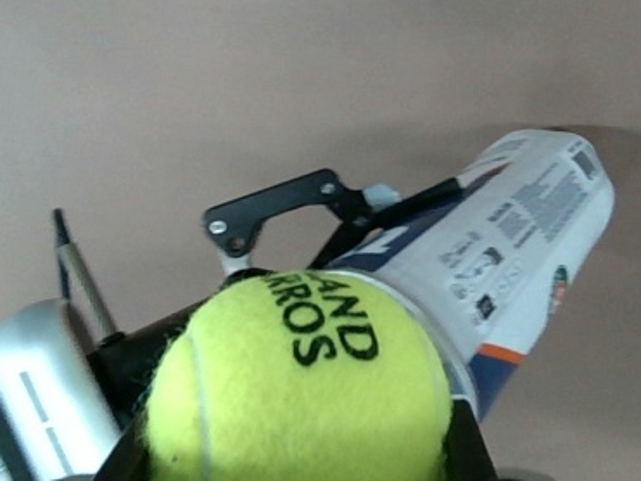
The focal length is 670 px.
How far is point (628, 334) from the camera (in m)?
0.381
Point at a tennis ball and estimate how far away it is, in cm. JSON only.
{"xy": [298, 405], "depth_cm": 12.9}
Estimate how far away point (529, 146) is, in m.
0.327
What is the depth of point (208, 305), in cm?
14.9
